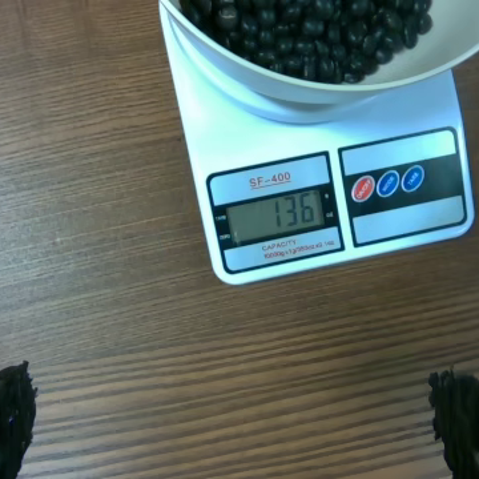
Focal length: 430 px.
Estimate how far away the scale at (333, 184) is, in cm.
23.6
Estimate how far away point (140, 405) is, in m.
0.250
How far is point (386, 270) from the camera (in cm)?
25.8
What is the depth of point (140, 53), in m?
0.250
